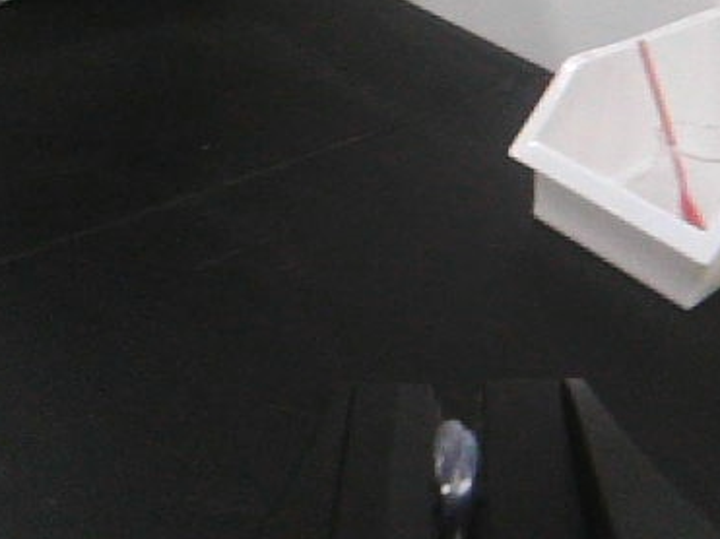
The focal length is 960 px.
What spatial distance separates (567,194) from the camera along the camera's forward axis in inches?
24.56

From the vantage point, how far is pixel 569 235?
641mm

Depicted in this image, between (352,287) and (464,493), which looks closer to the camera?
(464,493)

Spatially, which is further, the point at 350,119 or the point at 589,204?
the point at 350,119

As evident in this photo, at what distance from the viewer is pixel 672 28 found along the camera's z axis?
695 millimetres

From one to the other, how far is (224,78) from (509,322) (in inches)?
15.80

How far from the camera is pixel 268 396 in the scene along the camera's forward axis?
54.0cm

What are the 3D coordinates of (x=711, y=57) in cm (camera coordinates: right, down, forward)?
(27.3, -16.5, 71.6)

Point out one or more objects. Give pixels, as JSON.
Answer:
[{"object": "clear dropper", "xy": [457, 466]}]

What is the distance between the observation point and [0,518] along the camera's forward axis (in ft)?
1.542

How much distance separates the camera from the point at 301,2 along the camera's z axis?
104.8cm

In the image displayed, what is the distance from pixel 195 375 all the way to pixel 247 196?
0.628ft

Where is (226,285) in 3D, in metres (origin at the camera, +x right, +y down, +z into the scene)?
(-0.084, 0.010, 0.621)

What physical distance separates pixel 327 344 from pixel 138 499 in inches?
5.70

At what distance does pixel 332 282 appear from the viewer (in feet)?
2.062

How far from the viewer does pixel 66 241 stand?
2.140 feet

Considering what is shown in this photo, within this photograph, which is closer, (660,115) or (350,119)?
(660,115)

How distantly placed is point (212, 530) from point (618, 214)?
11.67 inches
